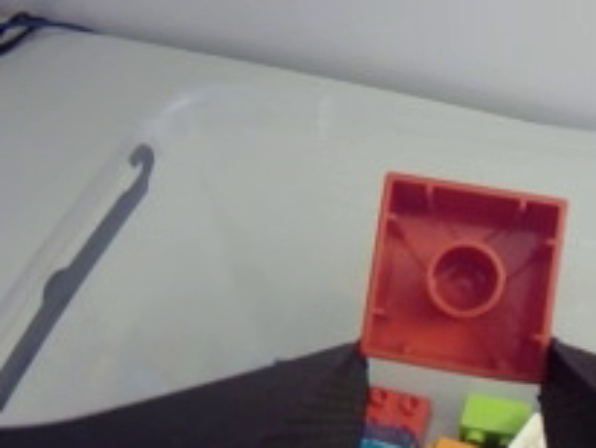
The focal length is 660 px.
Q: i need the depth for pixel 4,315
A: Roughly 205 millimetres.
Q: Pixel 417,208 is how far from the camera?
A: Roughly 112 millimetres.
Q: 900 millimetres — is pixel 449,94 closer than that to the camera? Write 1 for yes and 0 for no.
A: 1
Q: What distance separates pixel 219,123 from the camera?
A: Roughly 262 millimetres.
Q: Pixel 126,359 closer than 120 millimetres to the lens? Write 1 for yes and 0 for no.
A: 0
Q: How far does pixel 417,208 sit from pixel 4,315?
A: Roughly 155 millimetres.
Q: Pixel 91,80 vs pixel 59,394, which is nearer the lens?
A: Pixel 59,394.
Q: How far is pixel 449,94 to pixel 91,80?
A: Roughly 365 millimetres.
